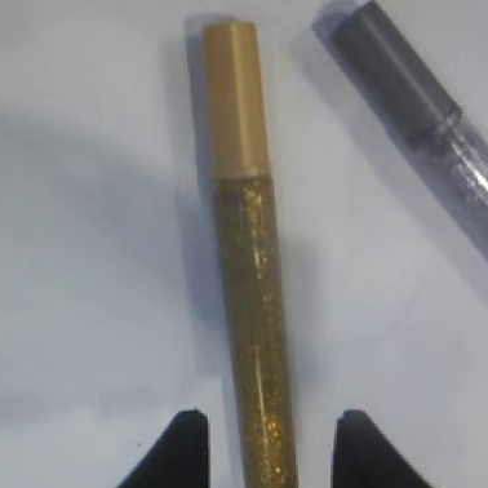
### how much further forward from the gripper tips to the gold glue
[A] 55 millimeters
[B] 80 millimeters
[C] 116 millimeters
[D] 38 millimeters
D

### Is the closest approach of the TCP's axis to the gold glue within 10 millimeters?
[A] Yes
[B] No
B

